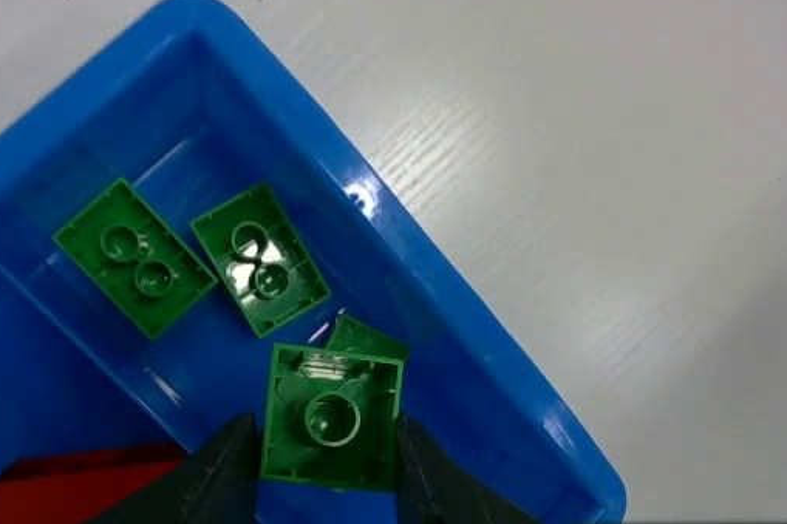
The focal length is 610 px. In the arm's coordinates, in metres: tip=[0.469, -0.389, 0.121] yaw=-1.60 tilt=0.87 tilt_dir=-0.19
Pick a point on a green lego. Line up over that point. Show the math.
Green lego: at (333, 408)
Where the gripper would land: (326, 426)
Gap right in the picture: about 0.001 m
Gap up in the picture: about 0.005 m
Picture right, in the arm's axes = (cos(yaw), sin(yaw)) = (cos(-1.60), sin(-1.60)) = (-0.029, -1.000)
Picture up, in the arm's axes = (-sin(yaw), cos(yaw)) = (1.000, -0.029)
Move = gap right * picture right + gap up * picture up = 0.001 * (-0.029, -1.000) + 0.005 * (1.000, -0.029) = (0.005, -0.001) m
Goal = tip + move = (0.469, -0.389) + (0.005, -0.001) = (0.474, -0.390) m
Distance to move = sqrt(0.005^2 + (-0.001)^2) = 0.005 m
Lined up to begin with (within 0.02 m)? 0.005 < 0.02, so yes
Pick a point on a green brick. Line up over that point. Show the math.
Green brick: at (119, 241)
Where the gripper would land: (326, 426)
Gap right in the picture: about -0.061 m
Gap up in the picture: about 0.056 m
Picture right, in the arm's axes = (cos(yaw), sin(yaw)) = (cos(-1.60), sin(-1.60)) = (-0.029, -1.000)
Picture up, in the arm's axes = (-sin(yaw), cos(yaw)) = (1.000, -0.029)
Move = gap right * picture right + gap up * picture up = -0.061 * (-0.029, -1.000) + 0.056 * (1.000, -0.029) = (0.058, 0.059) m
Goal = tip + move = (0.469, -0.389) + (0.058, 0.059) = (0.527, -0.330) m
Distance to move = sqrt(0.058^2 + 0.059^2) = 0.083 m
Lined up to begin with (within 0.02 m)? 0.083 >= 0.02, so no
